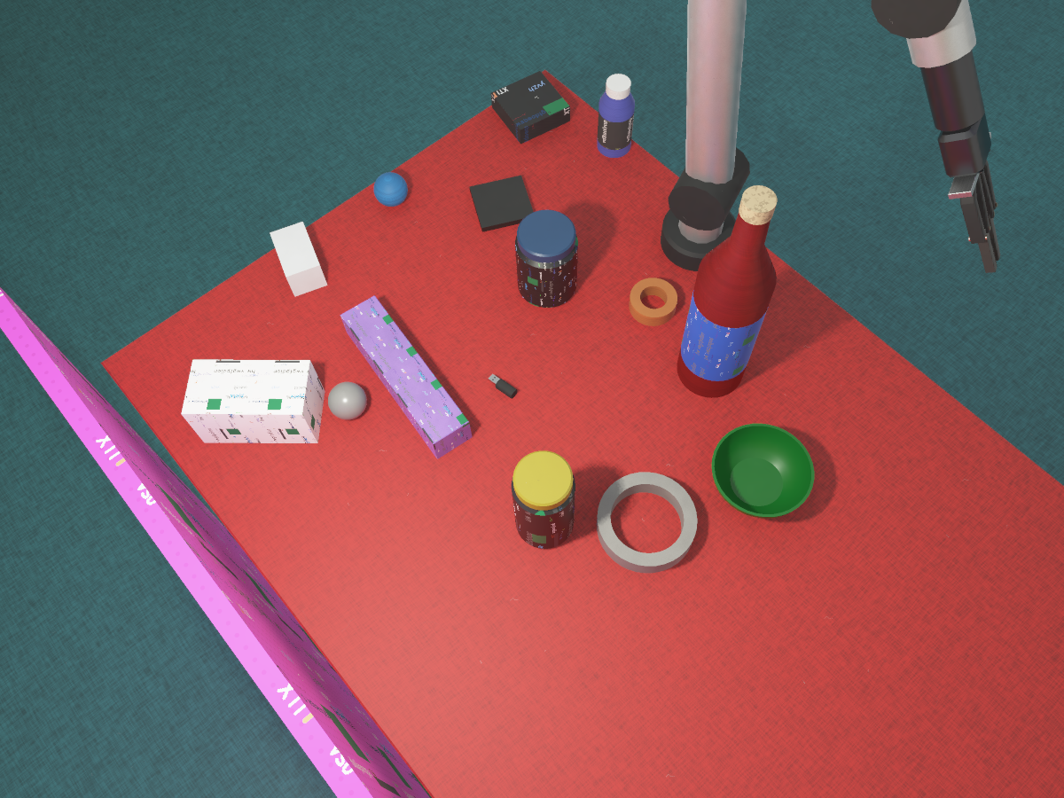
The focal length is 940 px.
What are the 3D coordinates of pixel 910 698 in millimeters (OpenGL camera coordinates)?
(366, -290, -905)

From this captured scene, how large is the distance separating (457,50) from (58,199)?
939 millimetres

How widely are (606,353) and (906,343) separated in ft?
3.08

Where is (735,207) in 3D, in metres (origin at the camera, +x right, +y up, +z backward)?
(0.423, 0.397, -1.944)

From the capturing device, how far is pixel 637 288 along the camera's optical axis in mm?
1108

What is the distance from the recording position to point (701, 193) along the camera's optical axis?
3.360 feet

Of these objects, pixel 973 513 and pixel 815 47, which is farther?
pixel 815 47

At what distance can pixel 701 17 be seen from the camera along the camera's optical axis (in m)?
0.85

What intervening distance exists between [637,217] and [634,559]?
1.492 ft

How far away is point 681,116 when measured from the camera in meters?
2.06

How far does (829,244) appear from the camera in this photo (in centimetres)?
189.6

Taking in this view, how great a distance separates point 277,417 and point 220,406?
0.06 m

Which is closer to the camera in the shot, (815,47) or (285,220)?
(285,220)

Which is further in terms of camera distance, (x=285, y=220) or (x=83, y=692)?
(x=285, y=220)

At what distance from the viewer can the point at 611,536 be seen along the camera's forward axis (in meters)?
0.96

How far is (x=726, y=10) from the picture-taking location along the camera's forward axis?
0.84m

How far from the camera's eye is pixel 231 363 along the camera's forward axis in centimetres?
101.2
